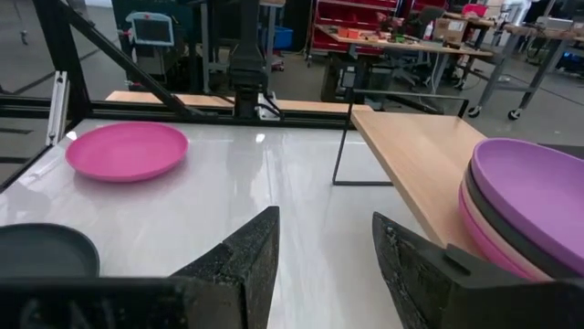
Q: Should someone behind the camera, looking the same way, grab the wooden board at <422, 144> with their left or right hand to avoid reaching across their body?
A: Right.
Q: Counting pixel columns from the left edge, does the black plate at <47, 250> come after the middle column?
A: No.
